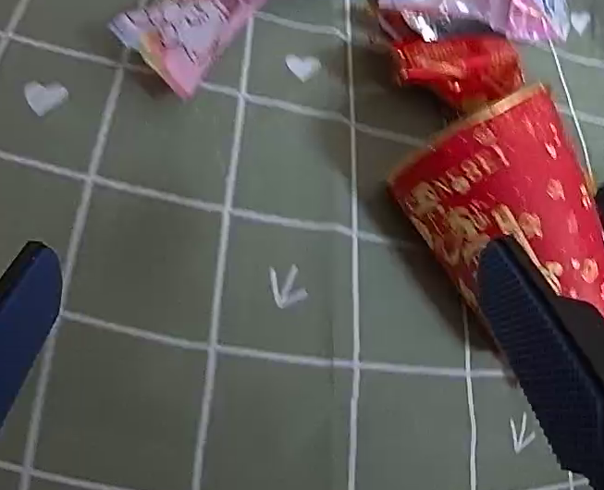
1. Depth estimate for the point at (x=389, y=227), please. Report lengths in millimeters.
Approximately 213 millimeters.
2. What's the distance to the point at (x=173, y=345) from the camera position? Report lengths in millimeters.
Approximately 166 millimeters.
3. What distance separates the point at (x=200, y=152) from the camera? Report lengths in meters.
Approximately 0.196 meters.
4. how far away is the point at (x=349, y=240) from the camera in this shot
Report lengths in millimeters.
Approximately 204 millimeters.
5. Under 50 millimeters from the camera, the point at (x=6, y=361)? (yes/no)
No.
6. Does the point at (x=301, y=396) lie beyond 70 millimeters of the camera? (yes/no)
Yes.
